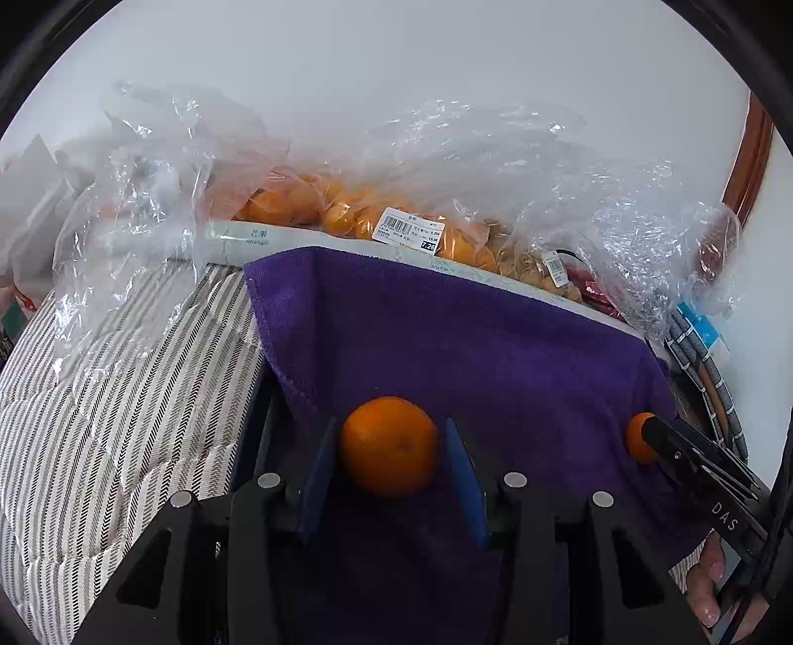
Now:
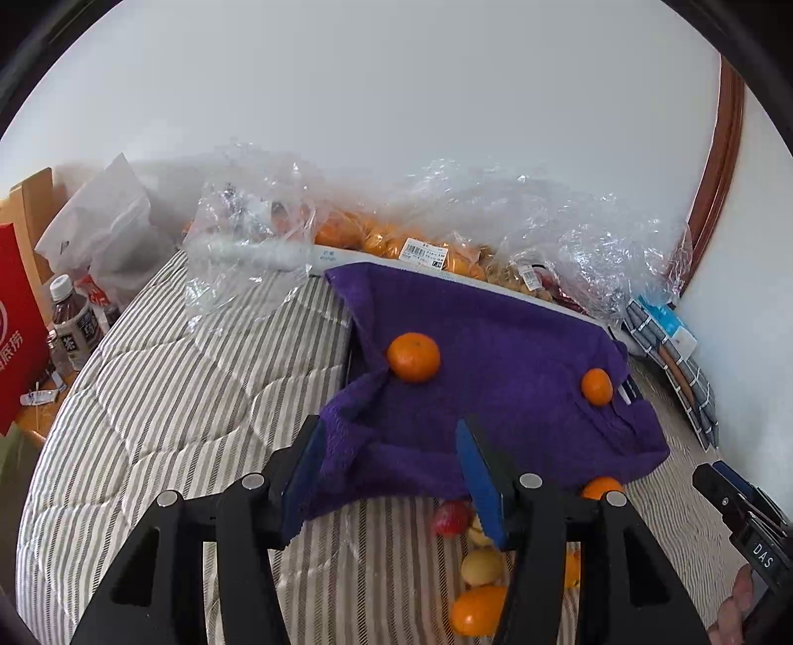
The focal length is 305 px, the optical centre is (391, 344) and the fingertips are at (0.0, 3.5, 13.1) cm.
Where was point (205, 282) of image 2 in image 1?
[74, 300]
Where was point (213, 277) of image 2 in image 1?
[81, 293]
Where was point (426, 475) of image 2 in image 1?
out of view
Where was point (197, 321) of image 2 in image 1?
[62, 364]
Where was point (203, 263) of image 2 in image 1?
[70, 271]
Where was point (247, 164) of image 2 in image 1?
[129, 115]
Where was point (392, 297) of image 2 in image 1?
[352, 305]
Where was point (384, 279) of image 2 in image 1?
[341, 274]
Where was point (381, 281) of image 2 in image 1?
[336, 278]
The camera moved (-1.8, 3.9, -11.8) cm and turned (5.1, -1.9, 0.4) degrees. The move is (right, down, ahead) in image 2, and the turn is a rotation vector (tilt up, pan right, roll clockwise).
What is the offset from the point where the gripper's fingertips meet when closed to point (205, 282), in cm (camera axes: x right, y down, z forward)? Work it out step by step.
Match in image 1: (74, 300)
Lens distortion: too large to triangulate
Depth by eye ≈ 22.4 cm
Right of the camera ≈ -16.1 cm
Down from the camera ≈ -5.4 cm
Offset = (right, down, depth) - fingertips = (-16.1, -5.4, 22.4) - (0.0, 3.5, 13.1) = (-16.1, -8.9, 9.3) cm
Would closing now pinch that exact spot? no
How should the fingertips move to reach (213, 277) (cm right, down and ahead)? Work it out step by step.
Match in image 1: (81, 293)
Lens distortion: too large to triangulate
Depth by eye ≈ 22.8 cm
Right of the camera ≈ -15.5 cm
Down from the camera ≈ -5.8 cm
Offset = (right, down, depth) - fingertips = (-15.5, -5.8, 22.8) - (0.0, 3.5, 13.1) = (-15.5, -9.3, 9.7) cm
Would closing now pinch that exact spot? no
